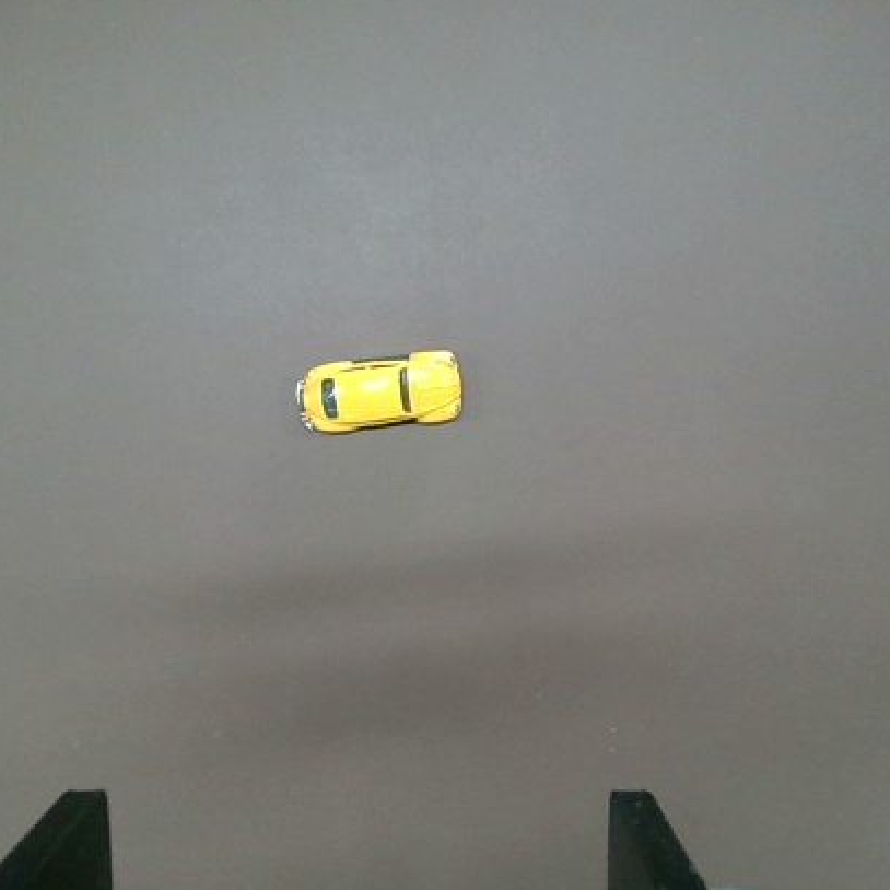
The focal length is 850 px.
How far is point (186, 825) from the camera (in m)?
0.624
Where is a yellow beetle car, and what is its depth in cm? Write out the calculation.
Location: (401, 388)
Endpoints: (296, 400), (459, 384)
Size in the image = √((459 - 296)² + (400 - 384)²) = 164 px
Actual size ≈ 10.9 cm
Distance from the camera = focal length × actual size / size in the image = 850 × 10.9 / 164 = 56.5 cm
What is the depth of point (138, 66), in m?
0.547
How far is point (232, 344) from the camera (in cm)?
57.5
